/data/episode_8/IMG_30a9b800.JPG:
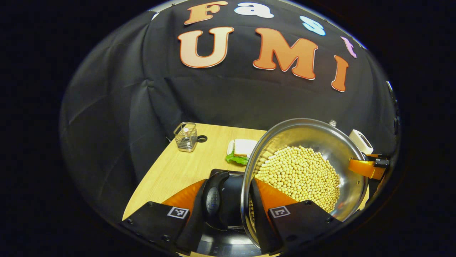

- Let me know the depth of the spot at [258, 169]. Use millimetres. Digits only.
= 161
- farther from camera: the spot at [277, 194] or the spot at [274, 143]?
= spot at [274, 143]
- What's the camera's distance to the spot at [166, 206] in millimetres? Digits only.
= 60
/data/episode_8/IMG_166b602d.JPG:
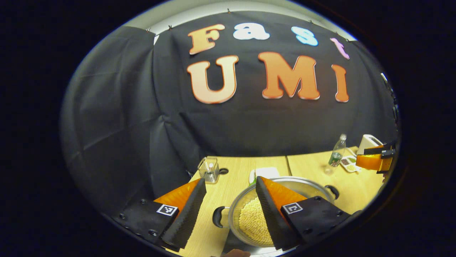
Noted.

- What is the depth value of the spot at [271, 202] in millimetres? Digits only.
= 69
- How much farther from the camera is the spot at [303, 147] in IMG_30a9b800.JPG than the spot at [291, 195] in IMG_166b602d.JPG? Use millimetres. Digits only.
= 127
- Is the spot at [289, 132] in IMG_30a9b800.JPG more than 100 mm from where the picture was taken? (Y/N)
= Y
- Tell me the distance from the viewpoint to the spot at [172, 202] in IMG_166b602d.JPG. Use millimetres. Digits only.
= 68
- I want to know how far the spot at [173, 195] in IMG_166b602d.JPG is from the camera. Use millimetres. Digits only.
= 80
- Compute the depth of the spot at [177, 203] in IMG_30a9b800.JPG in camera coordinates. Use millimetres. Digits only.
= 72
